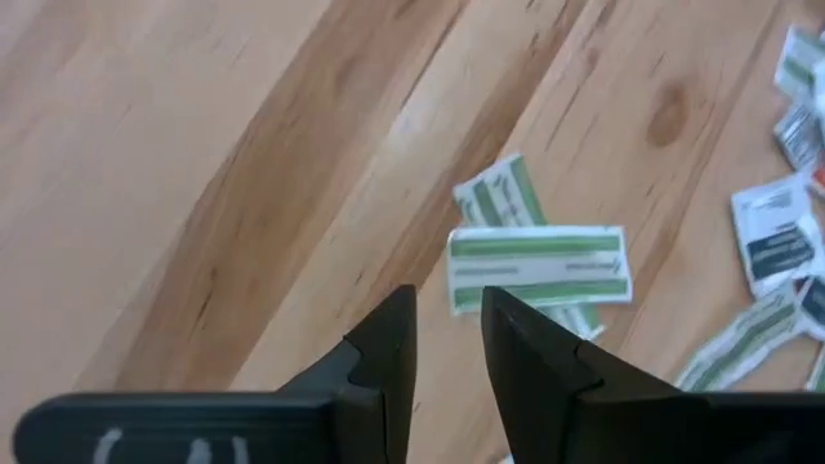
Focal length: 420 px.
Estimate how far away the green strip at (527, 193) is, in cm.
17.9
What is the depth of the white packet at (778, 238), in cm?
22.1
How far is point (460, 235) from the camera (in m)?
0.170
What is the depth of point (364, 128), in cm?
16.0
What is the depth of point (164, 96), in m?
0.142
